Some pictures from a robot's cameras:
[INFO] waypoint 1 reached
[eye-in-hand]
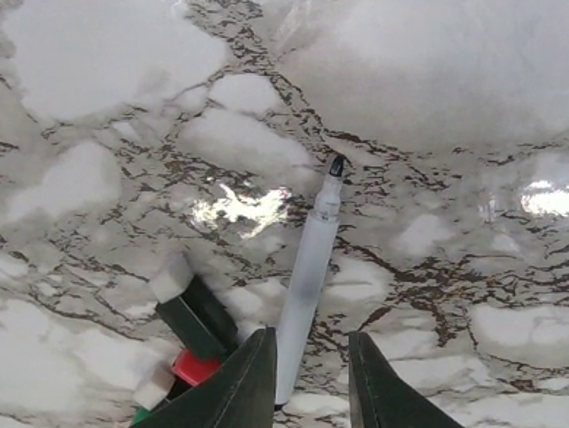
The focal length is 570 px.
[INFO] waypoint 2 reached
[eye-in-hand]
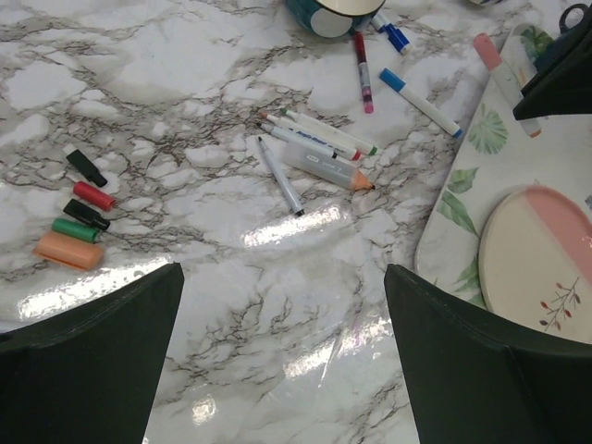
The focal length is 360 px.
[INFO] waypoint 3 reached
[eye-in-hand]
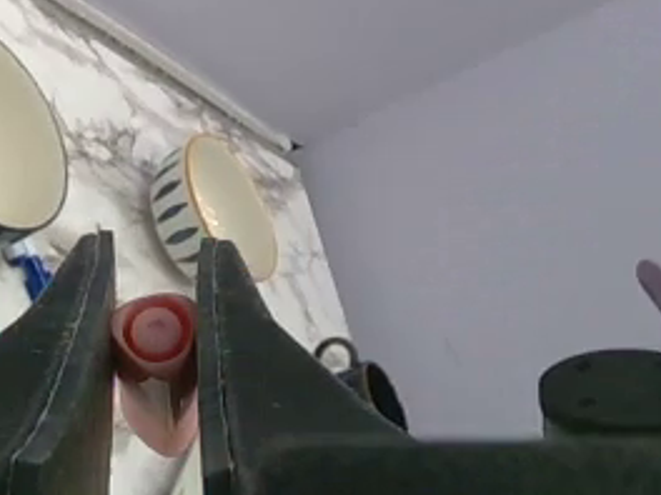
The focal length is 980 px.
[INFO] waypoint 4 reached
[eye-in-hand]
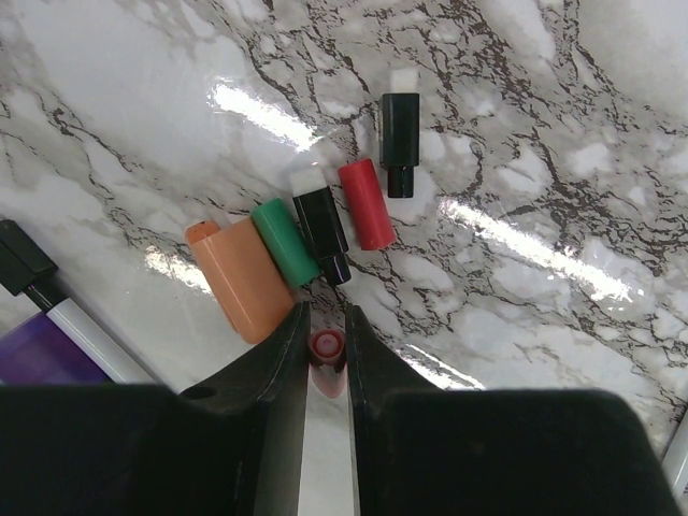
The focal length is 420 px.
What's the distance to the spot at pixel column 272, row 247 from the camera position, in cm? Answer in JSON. {"answer_cm": 14.3}
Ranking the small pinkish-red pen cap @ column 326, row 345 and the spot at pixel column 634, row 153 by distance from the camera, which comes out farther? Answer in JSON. {"answer": "spot at pixel column 634, row 153"}
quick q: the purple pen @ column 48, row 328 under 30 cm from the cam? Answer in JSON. {"answer": true}
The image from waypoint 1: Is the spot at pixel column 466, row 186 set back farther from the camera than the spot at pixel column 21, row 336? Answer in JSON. {"answer": false}
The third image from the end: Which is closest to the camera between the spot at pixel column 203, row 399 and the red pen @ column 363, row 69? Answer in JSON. {"answer": "spot at pixel column 203, row 399"}
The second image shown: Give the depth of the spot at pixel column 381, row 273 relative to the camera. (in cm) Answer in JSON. {"answer_cm": 37.6}
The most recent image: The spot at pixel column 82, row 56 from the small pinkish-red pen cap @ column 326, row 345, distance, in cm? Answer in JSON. {"answer_cm": 12.4}
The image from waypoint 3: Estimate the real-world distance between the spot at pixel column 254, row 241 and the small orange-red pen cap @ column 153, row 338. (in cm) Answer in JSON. {"answer_cm": 57.9}
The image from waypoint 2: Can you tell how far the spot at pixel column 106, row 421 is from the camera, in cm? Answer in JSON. {"answer_cm": 9.2}
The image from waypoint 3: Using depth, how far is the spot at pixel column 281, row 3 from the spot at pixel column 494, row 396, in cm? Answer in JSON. {"answer_cm": 40.2}
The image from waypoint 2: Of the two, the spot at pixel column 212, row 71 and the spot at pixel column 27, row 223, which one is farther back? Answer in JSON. {"answer": "spot at pixel column 212, row 71"}
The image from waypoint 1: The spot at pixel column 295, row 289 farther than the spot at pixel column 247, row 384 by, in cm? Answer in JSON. {"answer_cm": 6.4}
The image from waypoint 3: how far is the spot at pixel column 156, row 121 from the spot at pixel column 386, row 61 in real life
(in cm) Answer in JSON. {"answer_cm": 28.9}
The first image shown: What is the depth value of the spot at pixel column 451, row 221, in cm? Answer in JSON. {"answer_cm": 15.6}
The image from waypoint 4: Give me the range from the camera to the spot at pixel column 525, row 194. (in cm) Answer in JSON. {"answer_cm": 15.3}
